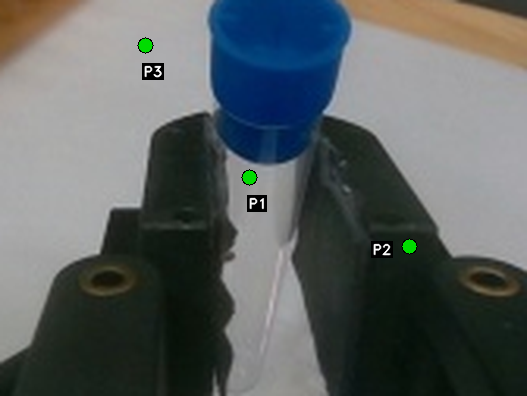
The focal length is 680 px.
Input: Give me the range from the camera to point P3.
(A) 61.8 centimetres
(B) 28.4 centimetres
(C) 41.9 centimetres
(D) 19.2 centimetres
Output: C
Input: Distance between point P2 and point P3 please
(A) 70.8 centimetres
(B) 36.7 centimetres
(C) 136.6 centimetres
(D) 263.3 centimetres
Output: B
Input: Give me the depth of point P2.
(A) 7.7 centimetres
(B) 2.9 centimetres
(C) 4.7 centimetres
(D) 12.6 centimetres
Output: A
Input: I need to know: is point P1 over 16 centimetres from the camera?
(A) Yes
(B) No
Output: B
